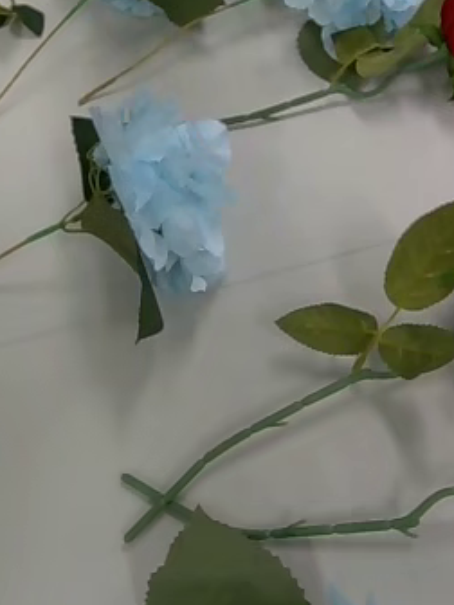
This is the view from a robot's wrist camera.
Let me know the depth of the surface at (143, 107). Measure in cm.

43.5 cm.

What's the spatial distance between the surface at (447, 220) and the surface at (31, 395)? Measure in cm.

28.5 cm.

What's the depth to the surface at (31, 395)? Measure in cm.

47.5 cm.

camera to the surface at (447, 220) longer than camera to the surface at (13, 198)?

No.

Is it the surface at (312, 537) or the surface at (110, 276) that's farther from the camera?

The surface at (110, 276).

